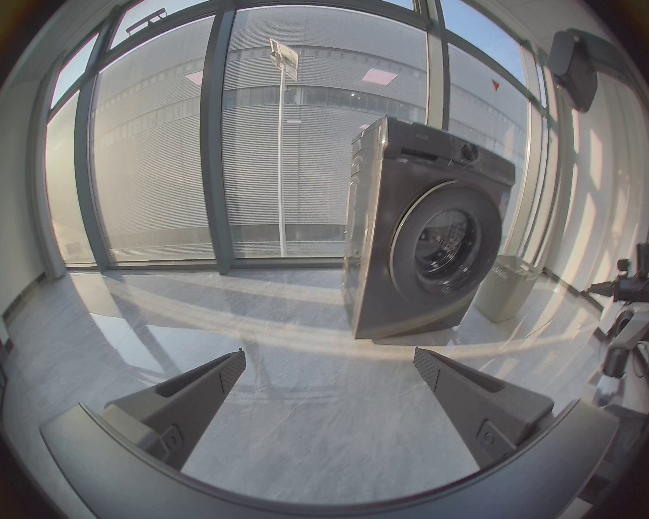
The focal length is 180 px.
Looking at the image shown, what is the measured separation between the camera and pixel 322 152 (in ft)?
3.42

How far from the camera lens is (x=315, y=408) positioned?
0.48 m

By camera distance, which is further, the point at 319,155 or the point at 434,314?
the point at 319,155

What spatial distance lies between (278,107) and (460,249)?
4.099 ft

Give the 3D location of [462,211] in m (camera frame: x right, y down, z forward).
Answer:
(0.469, -0.165, 0.510)

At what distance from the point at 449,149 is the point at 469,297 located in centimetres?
65.9

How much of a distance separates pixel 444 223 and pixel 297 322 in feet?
2.50

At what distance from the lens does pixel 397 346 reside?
719 millimetres

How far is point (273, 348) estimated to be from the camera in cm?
69.6

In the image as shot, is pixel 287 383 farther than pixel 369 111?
No

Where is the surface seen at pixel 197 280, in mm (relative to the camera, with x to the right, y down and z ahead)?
(-894, 148, 1113)

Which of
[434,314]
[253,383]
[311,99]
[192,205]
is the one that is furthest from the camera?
[192,205]

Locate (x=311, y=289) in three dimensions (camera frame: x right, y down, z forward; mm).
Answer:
(-82, 184, 1099)

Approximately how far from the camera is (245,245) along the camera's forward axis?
1.28 m

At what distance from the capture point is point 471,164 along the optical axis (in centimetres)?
42.4

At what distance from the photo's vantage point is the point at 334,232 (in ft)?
4.26

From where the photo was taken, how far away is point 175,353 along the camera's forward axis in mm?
596

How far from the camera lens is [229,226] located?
1.20 m

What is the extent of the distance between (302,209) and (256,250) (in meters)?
0.47

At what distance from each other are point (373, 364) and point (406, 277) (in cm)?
37.5

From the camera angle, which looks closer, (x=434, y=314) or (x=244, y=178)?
(x=434, y=314)

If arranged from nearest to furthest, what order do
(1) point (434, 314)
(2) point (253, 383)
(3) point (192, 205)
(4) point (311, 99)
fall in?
(2) point (253, 383) → (1) point (434, 314) → (4) point (311, 99) → (3) point (192, 205)

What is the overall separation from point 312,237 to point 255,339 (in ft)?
2.63
